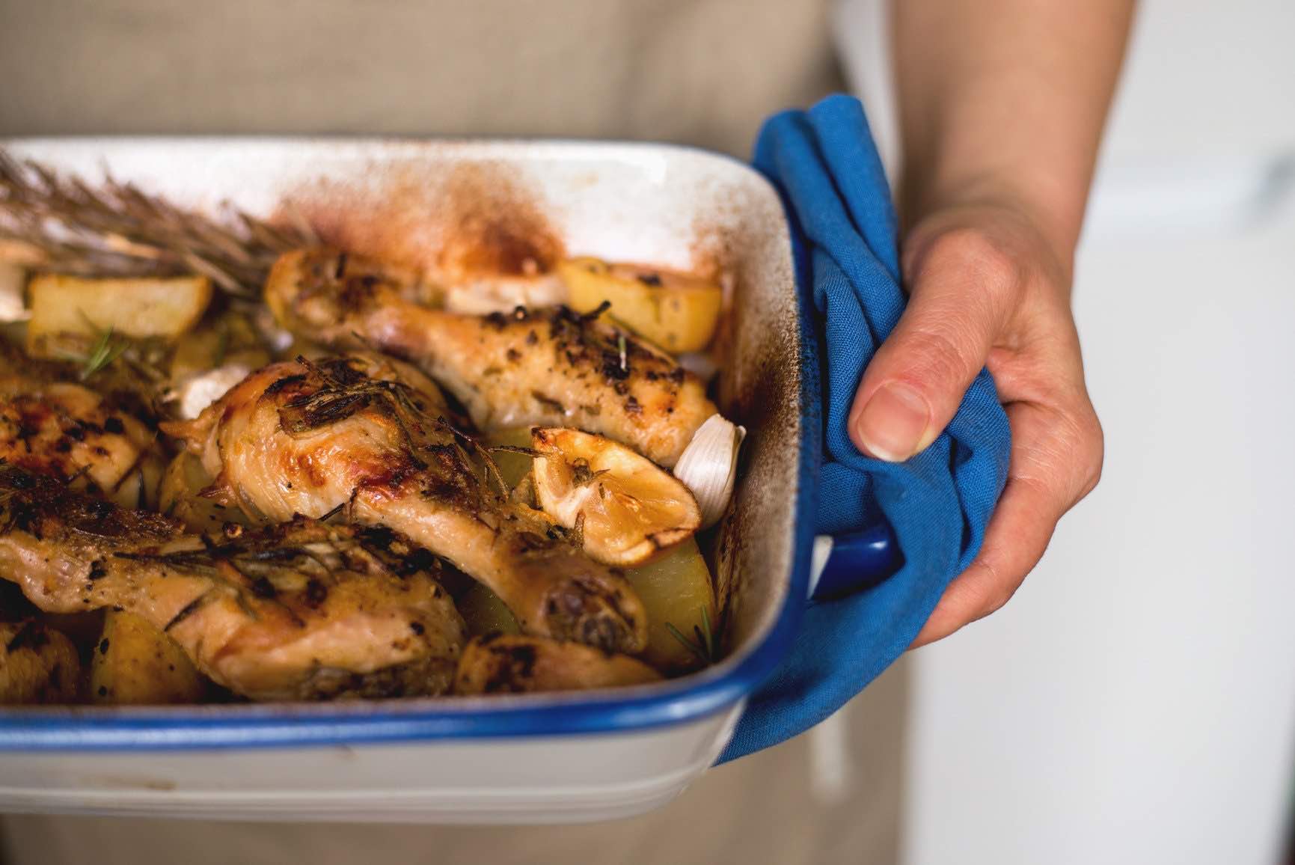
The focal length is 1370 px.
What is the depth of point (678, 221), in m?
0.434
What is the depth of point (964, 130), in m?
0.487
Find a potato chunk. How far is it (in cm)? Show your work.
Position in the image: (114, 307)
Edge pixels: (31, 311), (210, 301)
Apparent size = sqrt((210 - 31)^2 + (311 - 301)^2) = 179 px
Physical size ≈ 5.5 cm
Distance from the camera = focal length * physical size / apparent size = 1370 * 5.5 / 179 = 42.1 cm
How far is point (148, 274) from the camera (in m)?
0.437
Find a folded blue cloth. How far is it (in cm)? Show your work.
Position in the image: (855, 480)
Edge pixels: (845, 96), (876, 676)
Apparent size = sqrt((876 - 845)^2 + (676 - 96)^2) = 581 px
Physical size ≈ 15.3 cm
Distance from the camera = focal length * physical size / apparent size = 1370 * 15.3 / 581 = 36.1 cm
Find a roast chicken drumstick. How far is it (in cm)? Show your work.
Position in the image: (404, 487)
Edge pixels: (226, 393), (645, 623)
Apparent size = sqrt((645 - 226)^2 + (623 - 393)^2) = 478 px
Physical size ≈ 12.1 cm
Distance from the camera = focal length * physical size / apparent size = 1370 * 12.1 / 478 = 34.7 cm
